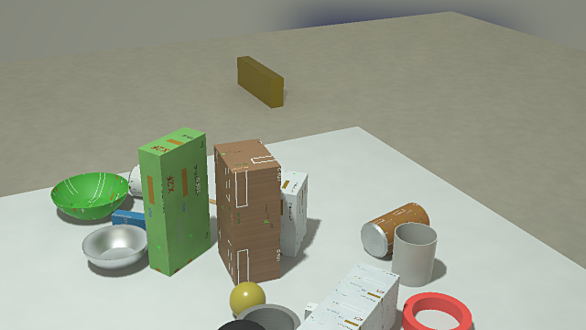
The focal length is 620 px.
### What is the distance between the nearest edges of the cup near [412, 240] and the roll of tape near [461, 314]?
4.4 cm

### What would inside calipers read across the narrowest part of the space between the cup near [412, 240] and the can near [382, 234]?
1.5 cm

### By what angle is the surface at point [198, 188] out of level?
90 degrees

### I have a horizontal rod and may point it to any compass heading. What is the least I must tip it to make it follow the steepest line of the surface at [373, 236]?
90 degrees

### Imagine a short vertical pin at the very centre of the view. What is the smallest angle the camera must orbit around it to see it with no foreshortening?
26 degrees

